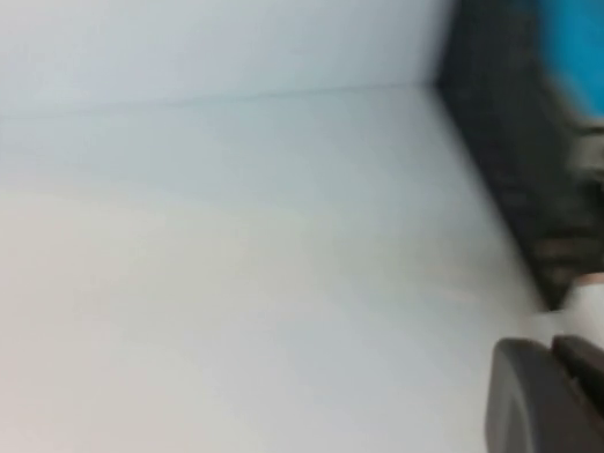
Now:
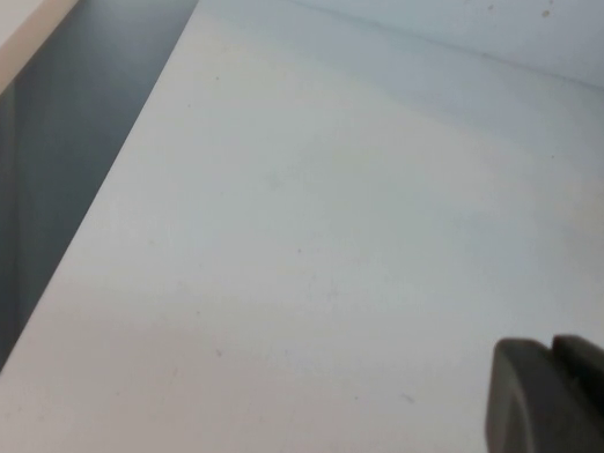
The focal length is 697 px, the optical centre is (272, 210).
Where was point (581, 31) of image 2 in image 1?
[353, 57]
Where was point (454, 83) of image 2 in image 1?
[252, 158]
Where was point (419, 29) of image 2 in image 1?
[209, 101]
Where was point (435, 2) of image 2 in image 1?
[213, 78]
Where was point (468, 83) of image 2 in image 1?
[265, 151]
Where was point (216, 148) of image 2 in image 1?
[45, 366]
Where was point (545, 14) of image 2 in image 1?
[315, 56]
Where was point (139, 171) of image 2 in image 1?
out of view
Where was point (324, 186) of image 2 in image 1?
[149, 363]
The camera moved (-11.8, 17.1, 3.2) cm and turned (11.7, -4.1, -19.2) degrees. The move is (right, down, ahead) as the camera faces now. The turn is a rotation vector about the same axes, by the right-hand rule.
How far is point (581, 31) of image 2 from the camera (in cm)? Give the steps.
Same point in image 1: (353, 57)
Lens distortion: small
Corrected for the turn = (353, 57) rotated by (-11.7, 4.1, 19.2) degrees = (423, 241)
Disparity in y = 241 - 31 = 210 px
Pixels from centre = 241 - 210 = 31 px
Depth = (focal length * move down - pixels from centre * move ahead) / disparity = (697 * 17.1 - 31 * 3.2) / 210 = (11918.7 - 99.2) / 210 = 11819.5 / 210 = 56.3 cm
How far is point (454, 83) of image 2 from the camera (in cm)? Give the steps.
Same point in image 1: (252, 158)
Lens distortion: small
Corrected for the turn = (252, 158) rotated by (-11.7, 4.1, 19.2) degrees = (296, 303)
Disparity in y = 303 - 83 = 220 px
Pixels from centre = 303 - 210 = 93 px
Depth = (focal length * move down - pixels from centre * move ahead) / disparity = (697 * 17.1 - 93 * 3.2) / 220 = (11918.7 - 297.6) / 220 = 11621.1 / 220 = 52.8 cm
